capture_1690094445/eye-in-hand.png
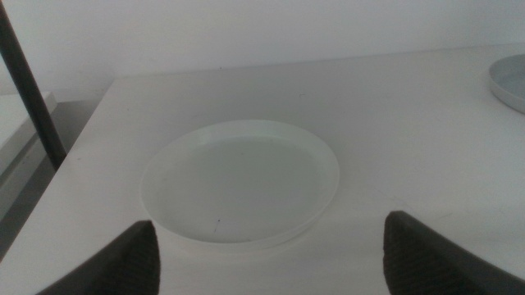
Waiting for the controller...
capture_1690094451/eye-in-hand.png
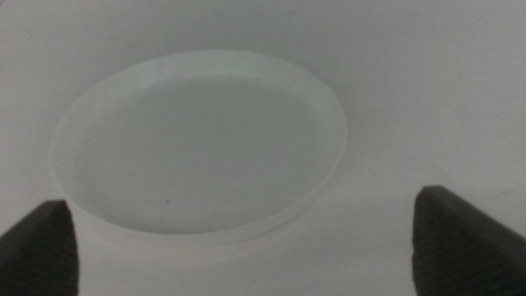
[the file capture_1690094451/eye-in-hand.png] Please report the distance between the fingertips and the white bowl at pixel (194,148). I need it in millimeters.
246 mm
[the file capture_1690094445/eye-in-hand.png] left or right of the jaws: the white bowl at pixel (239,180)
Left
